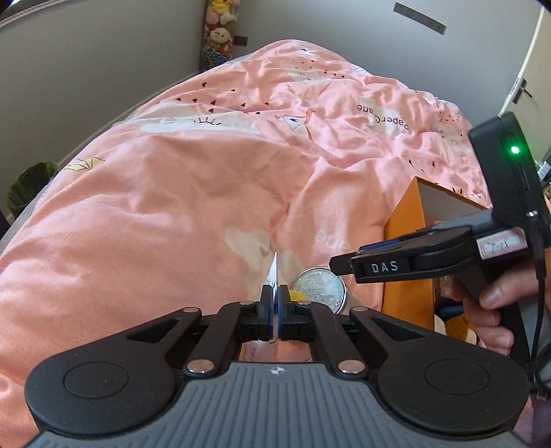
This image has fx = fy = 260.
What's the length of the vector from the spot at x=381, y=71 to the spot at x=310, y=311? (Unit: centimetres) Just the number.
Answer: 214.4
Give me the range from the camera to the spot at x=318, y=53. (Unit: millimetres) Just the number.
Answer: 968
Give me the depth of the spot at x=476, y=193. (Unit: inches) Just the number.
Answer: 20.7
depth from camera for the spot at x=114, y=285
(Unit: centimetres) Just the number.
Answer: 14.6
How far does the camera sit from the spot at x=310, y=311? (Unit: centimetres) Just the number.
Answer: 9.8
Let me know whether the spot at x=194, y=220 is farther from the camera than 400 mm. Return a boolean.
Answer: False
